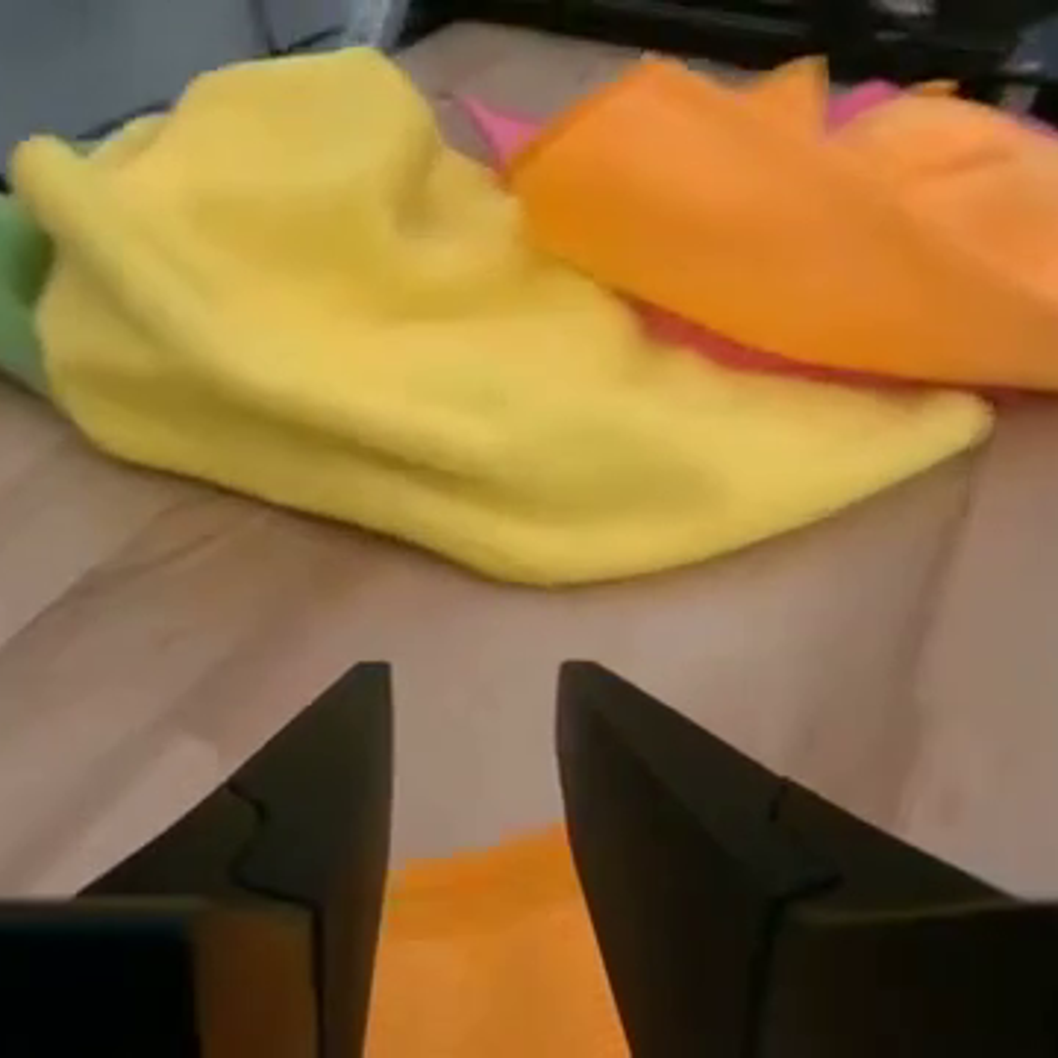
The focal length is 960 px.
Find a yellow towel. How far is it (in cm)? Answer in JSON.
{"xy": [324, 348], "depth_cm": 25.6}
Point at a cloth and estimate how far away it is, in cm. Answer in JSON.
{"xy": [944, 248], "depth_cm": 26.2}
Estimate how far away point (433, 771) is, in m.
0.20
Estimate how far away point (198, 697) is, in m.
0.21
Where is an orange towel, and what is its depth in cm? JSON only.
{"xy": [486, 974], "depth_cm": 16.7}
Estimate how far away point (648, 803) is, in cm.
7.8
